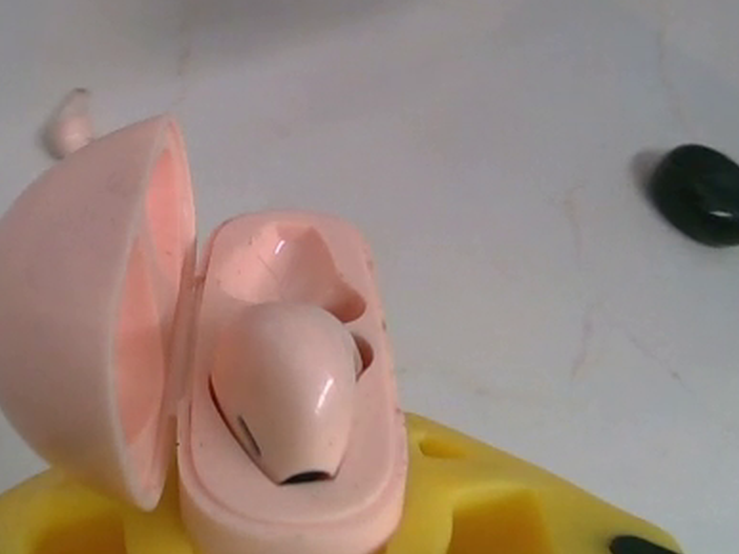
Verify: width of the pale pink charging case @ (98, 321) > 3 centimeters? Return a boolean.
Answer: true
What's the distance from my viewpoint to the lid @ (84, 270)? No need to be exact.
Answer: around 6 centimeters
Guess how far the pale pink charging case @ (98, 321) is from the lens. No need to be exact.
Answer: around 6 centimeters
